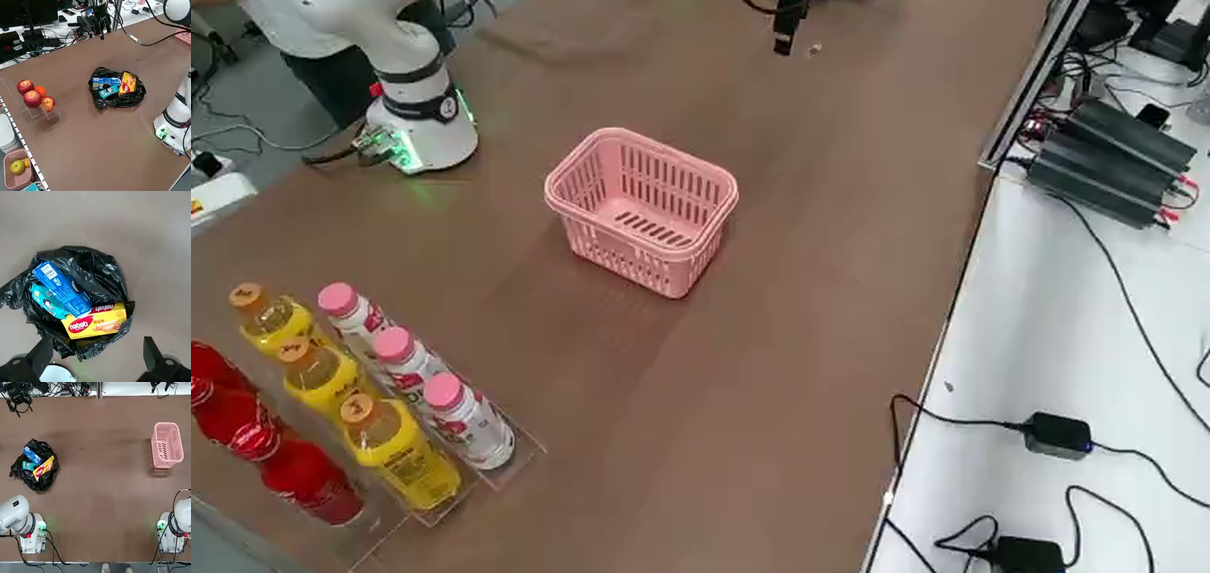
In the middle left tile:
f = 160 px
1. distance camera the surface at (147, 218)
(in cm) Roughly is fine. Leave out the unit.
37
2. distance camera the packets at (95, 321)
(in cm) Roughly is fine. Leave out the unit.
49
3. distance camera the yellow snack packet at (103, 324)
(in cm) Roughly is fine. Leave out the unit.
49
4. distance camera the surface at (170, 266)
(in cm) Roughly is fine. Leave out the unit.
42
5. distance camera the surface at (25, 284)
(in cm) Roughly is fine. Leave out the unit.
45
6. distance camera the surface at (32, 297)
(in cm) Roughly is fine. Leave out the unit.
48
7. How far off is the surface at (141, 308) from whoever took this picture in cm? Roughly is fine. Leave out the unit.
49
